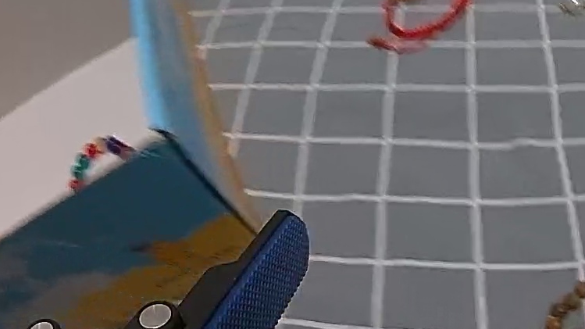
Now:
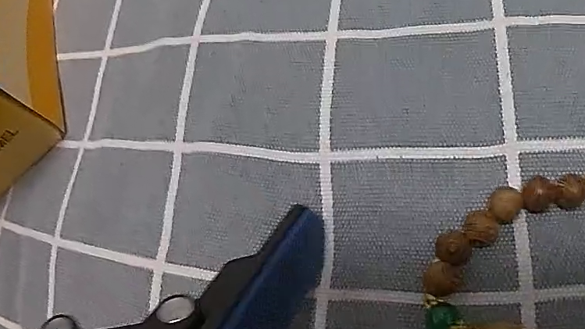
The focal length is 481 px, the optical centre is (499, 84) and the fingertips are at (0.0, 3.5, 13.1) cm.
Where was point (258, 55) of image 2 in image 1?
[428, 208]
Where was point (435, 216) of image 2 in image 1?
[543, 298]
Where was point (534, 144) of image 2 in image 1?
out of view
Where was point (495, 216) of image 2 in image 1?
[579, 294]
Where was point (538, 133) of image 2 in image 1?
out of view
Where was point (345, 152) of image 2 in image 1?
[490, 264]
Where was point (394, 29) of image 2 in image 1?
[510, 199]
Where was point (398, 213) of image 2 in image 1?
[523, 297]
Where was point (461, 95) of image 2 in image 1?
[550, 235]
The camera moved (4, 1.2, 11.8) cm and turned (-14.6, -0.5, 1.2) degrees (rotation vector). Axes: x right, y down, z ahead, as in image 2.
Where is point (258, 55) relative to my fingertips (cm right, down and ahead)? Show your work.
Match in image 1: (428, 208)
Lens distortion: too large to triangulate
Depth by eye ≈ 13.2 cm
Right of the camera ≈ -7.3 cm
Down from the camera ≈ -0.9 cm
Offset = (right, down, depth) - fingertips = (-7.3, -0.9, 13.2) - (0.0, 3.5, 13.1) = (-7.3, -4.4, 0.1) cm
Would closing now pinch that exact spot? no
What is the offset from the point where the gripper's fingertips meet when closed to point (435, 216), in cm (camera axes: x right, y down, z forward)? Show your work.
Match in image 1: (543, 298)
Lens distortion: too large to triangulate
Depth by eye ≈ 11.1 cm
Right of the camera = (x - centre x) * depth / focal length = (435 - 499) * 11.1 / 481 = -1.5 cm
Down from the camera = (y - centre y) * depth / focal length = (216 - 84) * 11.1 / 481 = 3.0 cm
Offset = (right, down, depth) - fingertips = (-1.5, 3.0, 11.1) - (0.0, 3.5, 13.1) = (-1.5, -0.5, -2.0) cm
Would closing now pinch that exact spot? yes
